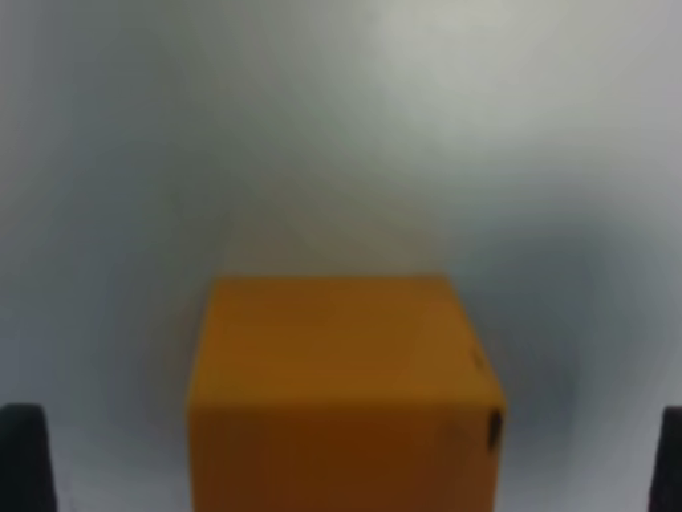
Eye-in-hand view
What depth would a depth sensor at the camera report for the loose orange cube @ (342, 403)? Reply in plain English. -> Maybe 11.0 centimeters.
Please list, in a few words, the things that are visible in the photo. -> An orange block, a shiny grey surface, two dark gripper fingertips
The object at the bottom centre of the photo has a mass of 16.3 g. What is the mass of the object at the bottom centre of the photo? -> Its mass is 16.3 g.
In this picture, how far from the camera is pixel (531, 122)? Reply in plain English. -> Estimated at 14.0 centimeters.
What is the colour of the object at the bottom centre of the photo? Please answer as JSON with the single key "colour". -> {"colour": "orange"}
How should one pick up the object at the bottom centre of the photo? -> It should be gripped evenly on its left and right sides and lifted straight up.
i need the depth for pixel (563, 134)
Reply in plain English. -> It's about 14.1 centimeters away.
